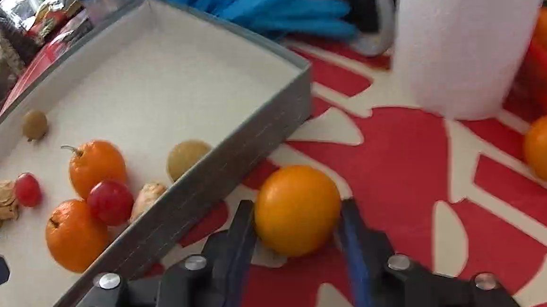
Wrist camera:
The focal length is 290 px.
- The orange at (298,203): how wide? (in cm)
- 2.9 cm
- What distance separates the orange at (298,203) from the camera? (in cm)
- 9.4 cm
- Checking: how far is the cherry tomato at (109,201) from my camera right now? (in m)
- 0.097 m
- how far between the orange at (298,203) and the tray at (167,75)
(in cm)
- 13.6 cm
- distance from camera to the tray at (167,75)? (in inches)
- 7.0 in
